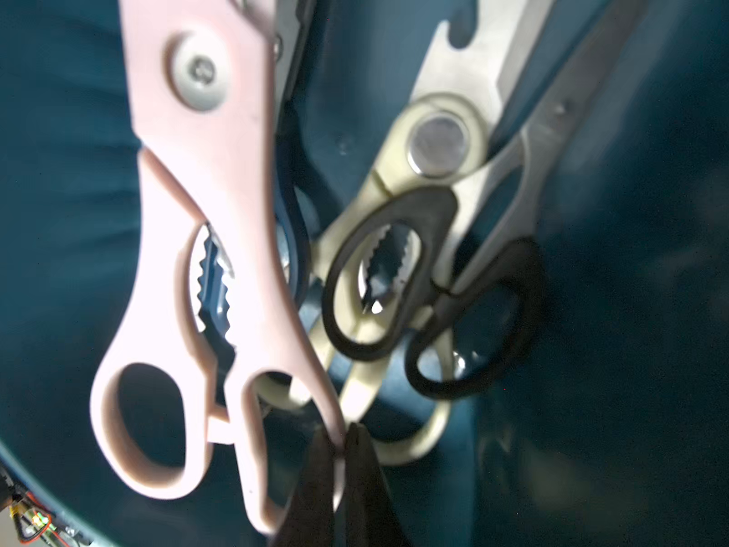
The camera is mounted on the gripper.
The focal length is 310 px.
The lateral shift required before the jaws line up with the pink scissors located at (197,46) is 1.1 inches to the left.
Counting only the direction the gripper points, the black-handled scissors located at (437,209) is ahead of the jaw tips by 0.7 inches.
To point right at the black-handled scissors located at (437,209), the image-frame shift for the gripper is up.
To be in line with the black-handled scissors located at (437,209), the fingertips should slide 1.0 inches to the right.
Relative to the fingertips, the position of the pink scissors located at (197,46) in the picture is higher.
